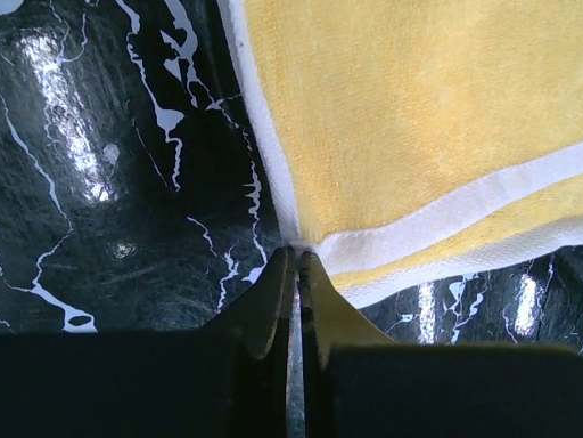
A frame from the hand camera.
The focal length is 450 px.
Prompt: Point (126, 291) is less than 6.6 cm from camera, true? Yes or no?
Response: No

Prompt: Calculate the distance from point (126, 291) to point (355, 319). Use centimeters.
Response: 10.4

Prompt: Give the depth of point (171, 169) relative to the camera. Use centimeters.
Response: 14.5

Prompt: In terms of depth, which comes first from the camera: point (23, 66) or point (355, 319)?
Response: point (355, 319)

